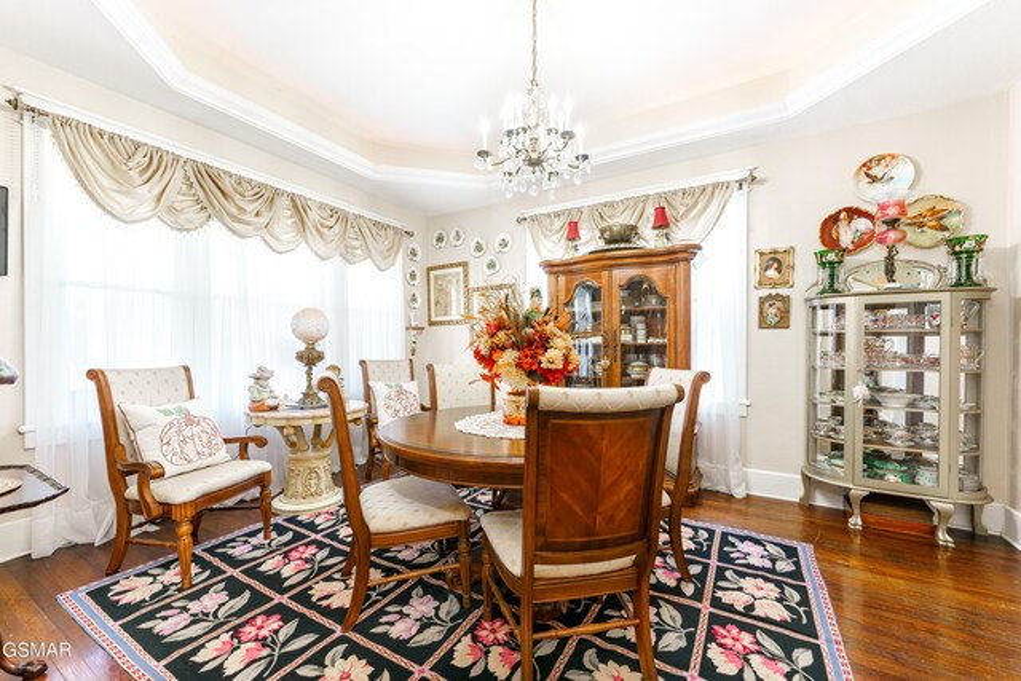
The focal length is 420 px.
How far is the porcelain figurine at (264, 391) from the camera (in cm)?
289.3
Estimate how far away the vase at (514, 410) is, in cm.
212.1
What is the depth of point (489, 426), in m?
2.06
